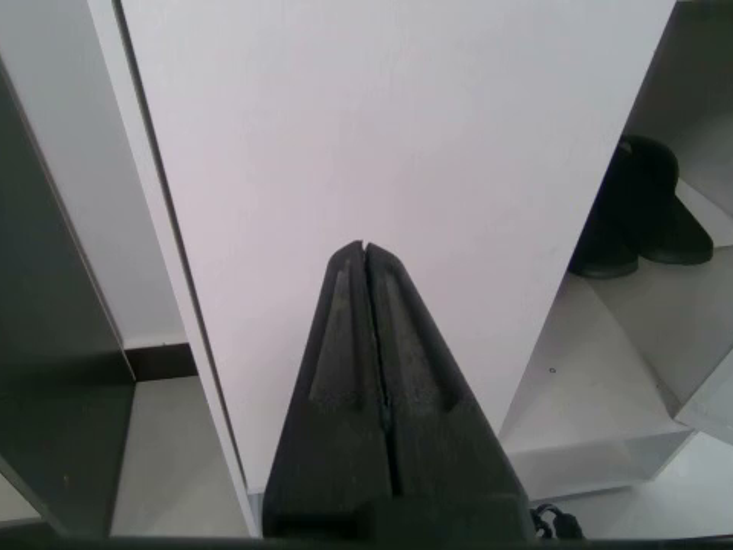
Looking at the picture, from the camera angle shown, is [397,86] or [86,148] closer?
[397,86]

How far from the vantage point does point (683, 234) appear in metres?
0.47

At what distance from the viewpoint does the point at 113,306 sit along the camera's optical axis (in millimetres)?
677

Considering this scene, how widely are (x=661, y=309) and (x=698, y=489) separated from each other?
0.916ft

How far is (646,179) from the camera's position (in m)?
0.52

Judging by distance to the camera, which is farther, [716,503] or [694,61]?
[716,503]

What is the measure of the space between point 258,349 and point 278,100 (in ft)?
0.62

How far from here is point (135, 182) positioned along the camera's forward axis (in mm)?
563

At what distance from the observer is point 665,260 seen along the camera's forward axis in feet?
1.52

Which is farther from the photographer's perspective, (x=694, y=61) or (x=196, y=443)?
(x=196, y=443)

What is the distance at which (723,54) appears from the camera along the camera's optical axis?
518mm

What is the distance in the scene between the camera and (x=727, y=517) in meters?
0.68

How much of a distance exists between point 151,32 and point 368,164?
0.404ft

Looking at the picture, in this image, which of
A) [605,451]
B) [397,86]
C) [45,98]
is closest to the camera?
[397,86]

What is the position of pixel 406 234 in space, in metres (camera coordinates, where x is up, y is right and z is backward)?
(0.025, 0.024, -0.315)

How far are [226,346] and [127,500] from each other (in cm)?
41.9

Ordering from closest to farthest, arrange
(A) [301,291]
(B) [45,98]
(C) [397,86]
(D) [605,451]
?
(C) [397,86]
(A) [301,291]
(B) [45,98]
(D) [605,451]

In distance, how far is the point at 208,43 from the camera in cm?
21.9

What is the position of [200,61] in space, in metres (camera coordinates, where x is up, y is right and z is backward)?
(0.097, -0.076, -0.224)

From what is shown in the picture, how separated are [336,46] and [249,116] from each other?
0.175 ft

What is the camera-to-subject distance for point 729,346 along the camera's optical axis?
52.3cm

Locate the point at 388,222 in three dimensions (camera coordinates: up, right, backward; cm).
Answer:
(3.2, 1.2, -30.6)

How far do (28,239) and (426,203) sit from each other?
0.41 meters
